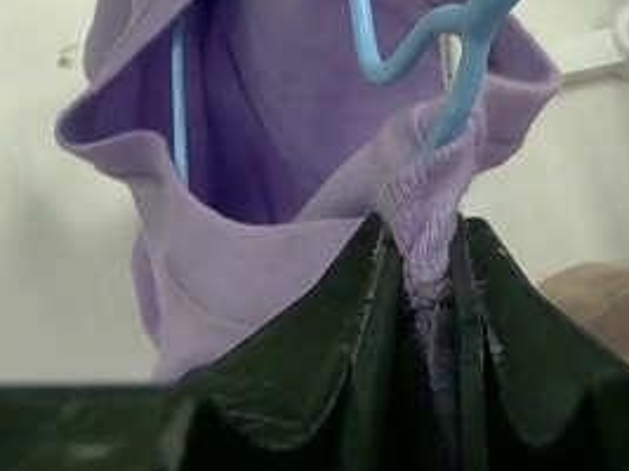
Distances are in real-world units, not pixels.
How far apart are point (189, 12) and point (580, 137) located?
1.485 ft

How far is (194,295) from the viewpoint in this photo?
9.25 inches

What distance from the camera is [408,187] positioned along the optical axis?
0.128m

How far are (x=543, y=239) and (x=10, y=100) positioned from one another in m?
0.344

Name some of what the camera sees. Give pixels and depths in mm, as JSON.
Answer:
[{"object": "collar", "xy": [432, 231], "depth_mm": 123}]

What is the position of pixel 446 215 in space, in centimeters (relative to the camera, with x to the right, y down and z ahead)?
(1.8, -0.3, 12.6)

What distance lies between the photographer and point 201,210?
22.7 cm

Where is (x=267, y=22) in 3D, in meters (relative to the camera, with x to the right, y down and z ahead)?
(-0.012, -0.054, 0.235)

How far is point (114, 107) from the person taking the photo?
0.858ft

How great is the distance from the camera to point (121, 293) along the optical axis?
0.541 meters

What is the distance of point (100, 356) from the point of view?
0.525 m

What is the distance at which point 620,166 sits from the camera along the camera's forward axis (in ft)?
2.112

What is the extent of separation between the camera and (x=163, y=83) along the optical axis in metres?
0.260
